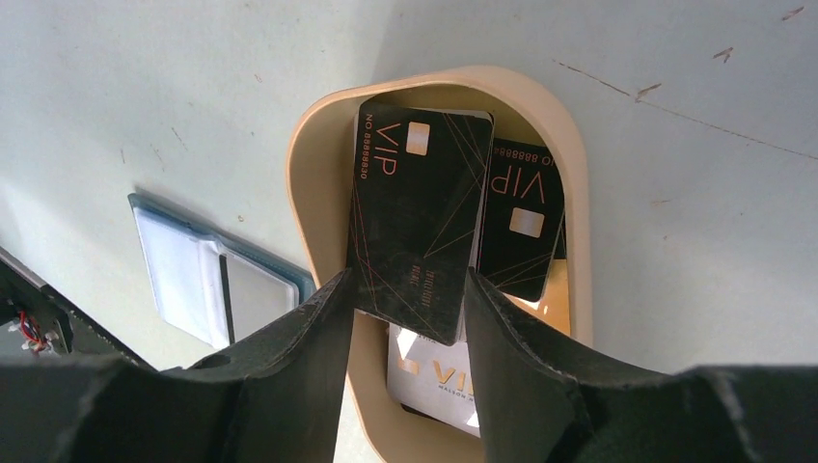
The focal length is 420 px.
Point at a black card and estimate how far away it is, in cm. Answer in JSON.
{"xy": [422, 149], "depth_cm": 14.6}
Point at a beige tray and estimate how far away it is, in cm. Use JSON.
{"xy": [407, 438], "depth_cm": 21.1}
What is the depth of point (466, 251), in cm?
14.8
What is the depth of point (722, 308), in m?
0.14
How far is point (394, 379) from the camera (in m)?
0.21
